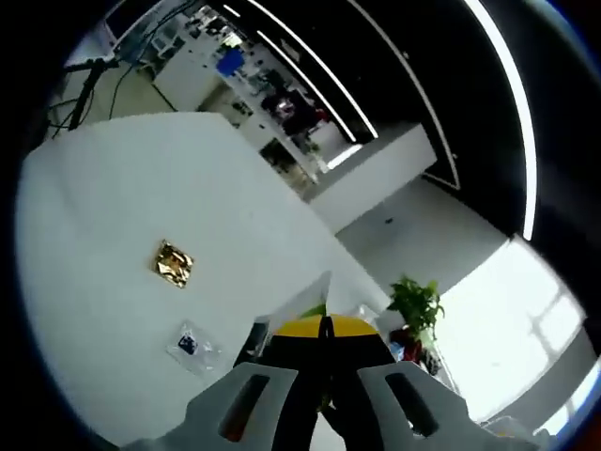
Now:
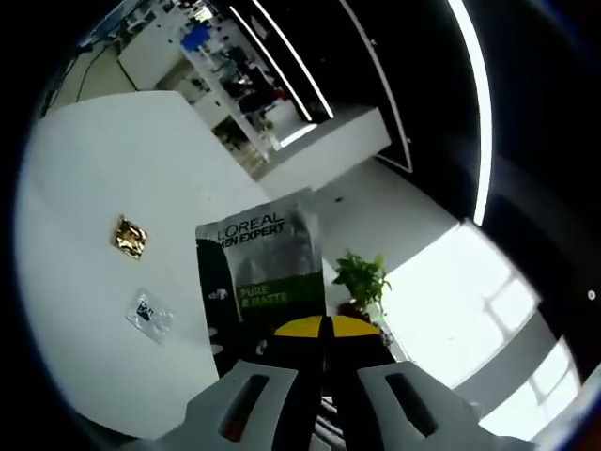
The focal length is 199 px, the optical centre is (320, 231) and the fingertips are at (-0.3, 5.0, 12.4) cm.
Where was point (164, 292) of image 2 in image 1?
[210, 324]
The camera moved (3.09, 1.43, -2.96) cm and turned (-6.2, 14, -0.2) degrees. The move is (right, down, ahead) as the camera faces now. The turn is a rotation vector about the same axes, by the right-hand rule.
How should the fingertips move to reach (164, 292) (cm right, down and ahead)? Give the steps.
Match in image 1: (210, 324)
Lens distortion: too large to triangulate
Depth by eye ~ 22.9 cm
Right of the camera ~ -24.3 cm
Down from the camera ~ 9.5 cm
From the fingertips = (right, down, depth) - fingertips = (-24.3, 9.5, 22.9) - (-0.3, 5.0, 12.4) = (-24.0, 4.5, 10.5) cm
Between the fingers? no
